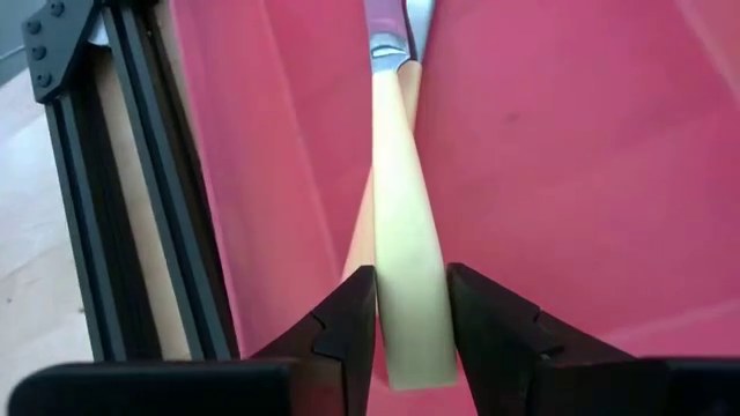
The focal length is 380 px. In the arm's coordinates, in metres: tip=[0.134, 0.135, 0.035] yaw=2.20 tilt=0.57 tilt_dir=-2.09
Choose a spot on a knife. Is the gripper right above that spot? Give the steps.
Knife: pixel (409, 266)
Where the gripper would land: (407, 277)
Gap right in the image ≈ 0.003 m
Gap up in the image ≈ 0.003 m
Image right, in the arm's axes = (cos(yaw), sin(yaw)) = (cos(2.20), sin(2.20)) = (-0.589, 0.808)
Image up, in the arm's axes = (-sin(yaw), cos(yaw)) = (-0.808, -0.589)
Move = gap right × image right + gap up × image up = 0.003 × (-0.589, 0.808) + 0.003 × (-0.808, -0.589) = (-0.004, 0.001) m
Goal = tip + move = (0.134, 0.135) + (-0.004, 0.001) = (0.130, 0.136) m
Length of the move = √((-0.004)² + 0.001²) = 0.004 m
Lined up (within 0.02 m)? 0.004 < 0.02, so yes
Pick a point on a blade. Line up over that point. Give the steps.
Blade: pixel (394, 45)
Where the gripper would land: (407, 277)
Gap right in the image ≈ -0.006 m
Gap up in the image ≈ 0.086 m
Image right, in the arm's axes = (cos(yaw), sin(yaw)) = (cos(2.20), sin(2.20)) = (-0.589, 0.808)
Image up, in the arm's axes = (-sin(yaw), cos(yaw)) = (-0.808, -0.589)
Move = gap right × image right + gap up × image up = -0.006 × (-0.589, 0.808) + 0.086 × (-0.808, -0.589) = (-0.066, -0.056) m
Goal = tip + move = (0.134, 0.135) + (-0.066, -0.056) = (0.068, 0.079) m
Length of the move = √((-0.066)² + (-0.056)²) = 0.087 m
Already lined up (within 0.02 m)? 0.087 ≥ 0.02, so no
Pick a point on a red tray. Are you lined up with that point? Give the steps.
Red tray: pixel (579, 123)
Where the gripper would land: (407, 277)
Gap right in the image ≈ 0.063 m
Gap up in the image ≈ 0.061 m
Image right, in the arm's axes = (cos(yaw), sin(yaw)) = (cos(2.20), sin(2.20)) = (-0.589, 0.808)
Image up, in the arm's axes = (-sin(yaw), cos(yaw)) = (-0.808, -0.589)
Move = gap right × image right + gap up × image up = 0.063 × (-0.589, 0.808) + 0.061 × (-0.808, -0.589) = (-0.086, 0.015) m
Goal = tip + move = (0.134, 0.135) + (-0.086, 0.015) = (0.048, 0.150) m
Length of the move = √((-0.086)² + 0.015²) = 0.087 m
Lined up (within 0.02 m)? 0.087 ≥ 0.02, so no
